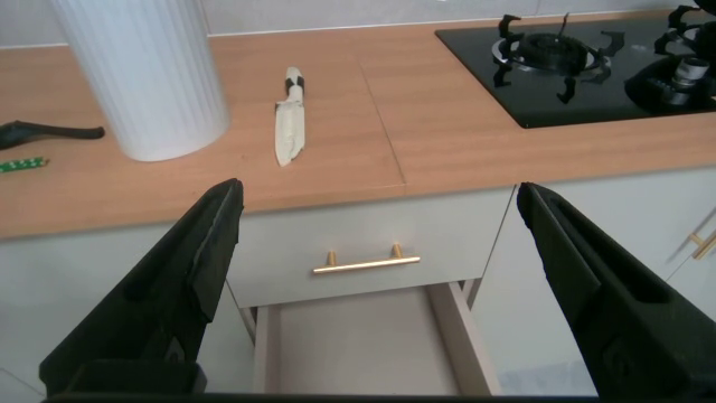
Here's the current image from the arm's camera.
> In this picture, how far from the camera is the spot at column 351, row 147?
412mm
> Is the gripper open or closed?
The gripper is open.
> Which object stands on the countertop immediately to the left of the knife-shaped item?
A white, ribbed cylindrical container stands immediately to the left of the knife-shaped item.
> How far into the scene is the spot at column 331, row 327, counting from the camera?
607mm
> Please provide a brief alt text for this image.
A robot gripper faces a kitchen counter with white cabinets, an open drawer and a black gas hob.
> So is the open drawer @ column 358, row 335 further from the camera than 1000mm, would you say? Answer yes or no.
no
